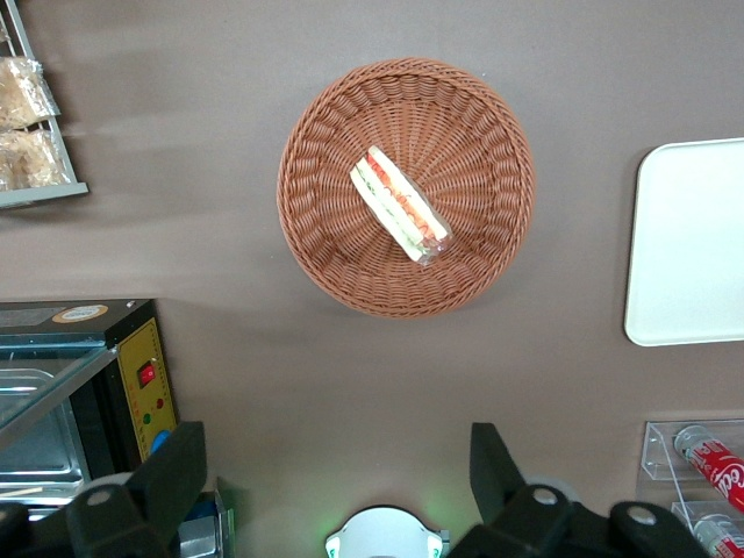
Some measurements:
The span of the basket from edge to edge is 29.1 cm.
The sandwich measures 5.2 cm across.
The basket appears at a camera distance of 57.3 cm.
